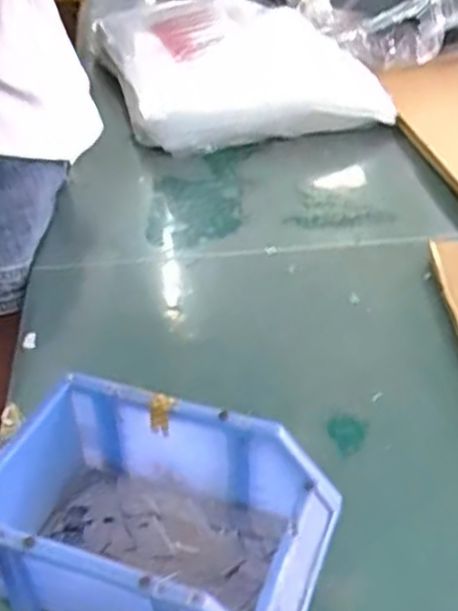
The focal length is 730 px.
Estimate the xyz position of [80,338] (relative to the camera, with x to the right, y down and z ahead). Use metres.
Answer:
(-0.133, 0.029, 0.663)

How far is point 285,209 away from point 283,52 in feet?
1.368

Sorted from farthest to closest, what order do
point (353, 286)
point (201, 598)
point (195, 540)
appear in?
point (353, 286) → point (195, 540) → point (201, 598)

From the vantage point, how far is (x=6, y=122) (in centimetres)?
63.1

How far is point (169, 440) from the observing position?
0.452 meters

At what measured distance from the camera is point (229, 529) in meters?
0.447

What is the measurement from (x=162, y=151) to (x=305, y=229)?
222 mm

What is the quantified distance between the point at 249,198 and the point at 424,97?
0.463m

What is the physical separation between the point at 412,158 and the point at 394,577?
23.87 inches

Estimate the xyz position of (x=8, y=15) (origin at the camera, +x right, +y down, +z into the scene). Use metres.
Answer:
(-0.175, -0.231, 0.592)

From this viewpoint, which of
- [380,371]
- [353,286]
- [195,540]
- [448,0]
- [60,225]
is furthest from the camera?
[448,0]

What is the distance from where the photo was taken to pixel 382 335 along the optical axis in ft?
1.933

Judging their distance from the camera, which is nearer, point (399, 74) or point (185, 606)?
point (185, 606)

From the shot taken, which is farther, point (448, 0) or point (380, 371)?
point (448, 0)

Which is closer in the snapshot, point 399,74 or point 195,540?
point 195,540

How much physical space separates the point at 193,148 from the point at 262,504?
51.9 cm

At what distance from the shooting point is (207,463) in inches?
17.78

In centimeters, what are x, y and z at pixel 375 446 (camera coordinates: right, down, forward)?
(10.3, 9.9, 50.5)

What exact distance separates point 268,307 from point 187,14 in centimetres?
66.3

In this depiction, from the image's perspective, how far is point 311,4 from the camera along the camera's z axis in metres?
1.115

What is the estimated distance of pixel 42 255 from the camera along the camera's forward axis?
70.6cm

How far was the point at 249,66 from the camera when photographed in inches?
41.07

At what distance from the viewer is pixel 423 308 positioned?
2.002 feet
